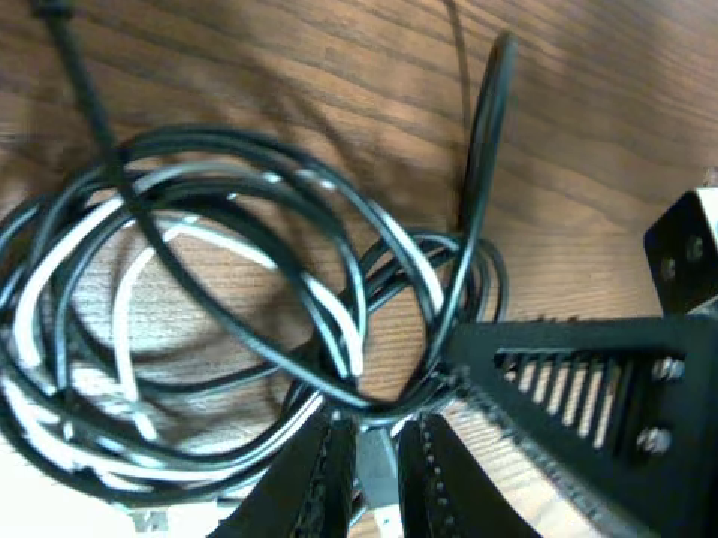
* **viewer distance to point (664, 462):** 0.116 m.
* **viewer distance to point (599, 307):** 0.314 m.
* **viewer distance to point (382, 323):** 0.214 m.
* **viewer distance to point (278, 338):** 0.188 m.
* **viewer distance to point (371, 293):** 0.191 m.
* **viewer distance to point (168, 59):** 0.145 m.
